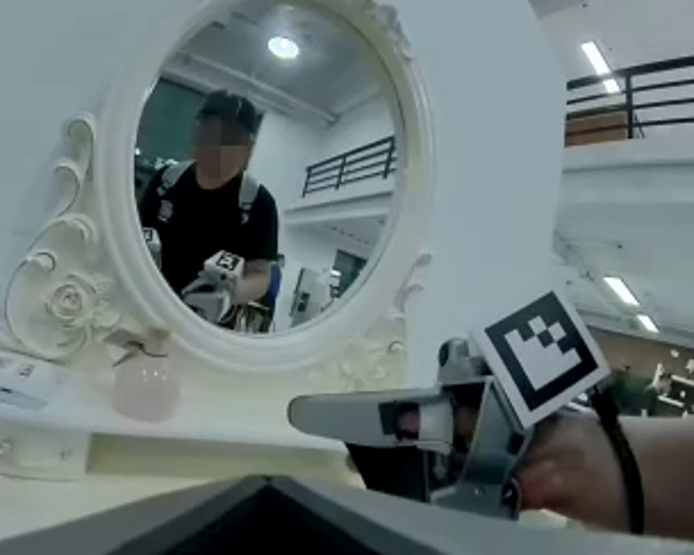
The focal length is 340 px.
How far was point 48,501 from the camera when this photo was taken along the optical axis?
21.7 centimetres

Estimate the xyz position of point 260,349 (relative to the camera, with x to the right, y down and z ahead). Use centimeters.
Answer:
(-12.8, 10.9, 49.9)

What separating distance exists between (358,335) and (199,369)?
27.3 cm

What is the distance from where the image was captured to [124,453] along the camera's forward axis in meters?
0.35

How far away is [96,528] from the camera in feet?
0.17

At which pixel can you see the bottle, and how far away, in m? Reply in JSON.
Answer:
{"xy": [149, 383], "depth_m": 0.320}

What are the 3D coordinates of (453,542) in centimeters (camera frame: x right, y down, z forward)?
(2.5, 5.5, 6.2)

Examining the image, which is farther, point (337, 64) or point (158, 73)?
point (337, 64)

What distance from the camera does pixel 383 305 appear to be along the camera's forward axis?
2.014ft

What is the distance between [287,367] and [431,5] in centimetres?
78.1

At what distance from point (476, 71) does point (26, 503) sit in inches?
42.46

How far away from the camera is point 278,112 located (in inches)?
20.57

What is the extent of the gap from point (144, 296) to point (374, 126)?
49.2cm

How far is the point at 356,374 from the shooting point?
23.65 inches

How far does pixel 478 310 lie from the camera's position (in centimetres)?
82.8

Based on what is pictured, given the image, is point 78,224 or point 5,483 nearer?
point 5,483

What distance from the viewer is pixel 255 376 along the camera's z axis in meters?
0.49

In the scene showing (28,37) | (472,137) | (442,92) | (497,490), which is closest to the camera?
(497,490)
